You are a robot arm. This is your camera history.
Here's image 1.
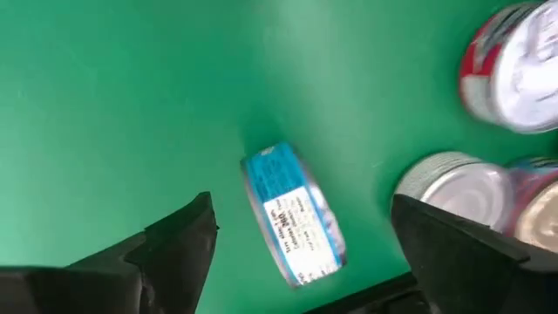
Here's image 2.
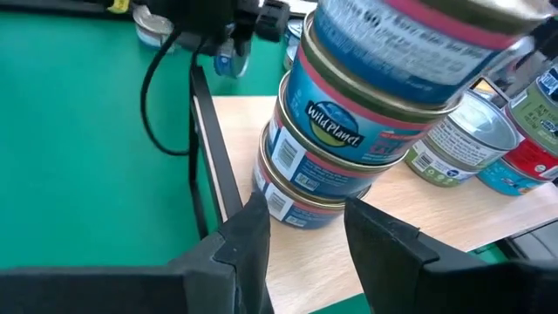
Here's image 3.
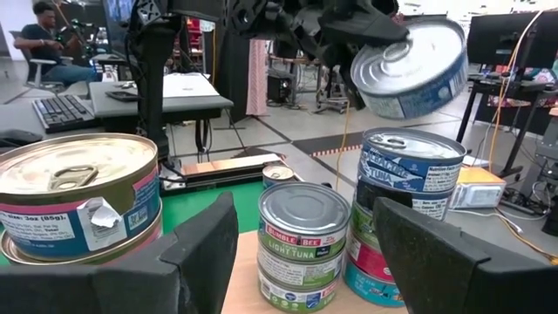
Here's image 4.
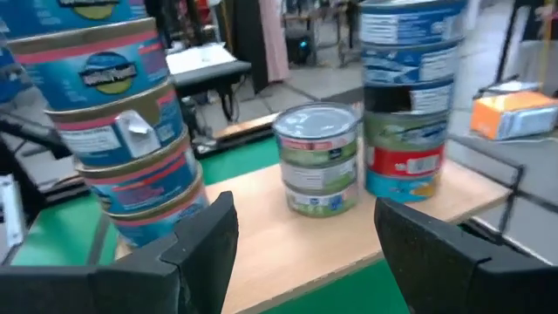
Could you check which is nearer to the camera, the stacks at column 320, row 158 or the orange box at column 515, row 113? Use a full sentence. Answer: Between the stacks at column 320, row 158 and the orange box at column 515, row 113, the one that comes first in depth is the stacks.
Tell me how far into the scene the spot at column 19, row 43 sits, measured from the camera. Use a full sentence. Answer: From the lens, the spot at column 19, row 43 is about 14.9 centimeters away.
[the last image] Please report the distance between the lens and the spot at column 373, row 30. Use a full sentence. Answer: Looking through the camera, the spot at column 373, row 30 is about 23.3 centimeters away.
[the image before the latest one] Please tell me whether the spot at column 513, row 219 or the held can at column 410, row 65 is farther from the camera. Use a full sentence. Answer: Of the spot at column 513, row 219 and the held can at column 410, row 65, the more remote from the camera is the spot at column 513, row 219.
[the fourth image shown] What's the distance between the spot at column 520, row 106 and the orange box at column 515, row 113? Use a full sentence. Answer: The real-world distance between the spot at column 520, row 106 and the orange box at column 515, row 113 is approximately 11.1 centimeters.
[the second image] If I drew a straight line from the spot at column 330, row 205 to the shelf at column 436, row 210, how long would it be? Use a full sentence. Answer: A straight line from the spot at column 330, row 205 to the shelf at column 436, row 210 would be 13.8 centimeters long.
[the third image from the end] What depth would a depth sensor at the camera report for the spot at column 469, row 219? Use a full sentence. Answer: The z-distance from the camera to the spot at column 469, row 219 is 26.0 centimeters.
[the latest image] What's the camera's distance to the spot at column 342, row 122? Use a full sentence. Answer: The spot at column 342, row 122 appears at a camera distance of 26.7 centimeters.
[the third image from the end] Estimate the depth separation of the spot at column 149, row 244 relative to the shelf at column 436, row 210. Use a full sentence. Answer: Depth-wise, the spot at column 149, row 244 exceeds the shelf at column 436, row 210 by 5.7 centimeters.
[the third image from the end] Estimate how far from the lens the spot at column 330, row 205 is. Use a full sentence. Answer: From the lens, the spot at column 330, row 205 is about 17.7 centimeters away.
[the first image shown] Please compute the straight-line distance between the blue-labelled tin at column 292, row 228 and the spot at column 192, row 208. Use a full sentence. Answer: The estimated distance from the spot at column 192, row 208 to the blue-labelled tin at column 292, row 228 is 6.1 centimeters.
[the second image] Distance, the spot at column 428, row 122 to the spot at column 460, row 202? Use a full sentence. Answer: Going straight from the spot at column 428, row 122 to the spot at column 460, row 202 covers 19.5 centimeters.
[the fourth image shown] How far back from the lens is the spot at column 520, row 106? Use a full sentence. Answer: The distance from the camera to the spot at column 520, row 106 is 211.9 centimeters.
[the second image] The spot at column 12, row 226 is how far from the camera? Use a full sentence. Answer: The spot at column 12, row 226 has a depth from the camera of 28.7 centimeters.
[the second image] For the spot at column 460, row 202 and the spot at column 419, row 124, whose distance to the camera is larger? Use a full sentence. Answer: Of the spot at column 460, row 202 and the spot at column 419, row 124, the one farther from the camera is the spot at column 460, row 202.
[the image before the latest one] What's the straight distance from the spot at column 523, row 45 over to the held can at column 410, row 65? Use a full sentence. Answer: In the real scene, the spot at column 523, row 45 and the held can at column 410, row 65 are separated by 290.8 centimeters, point to point.
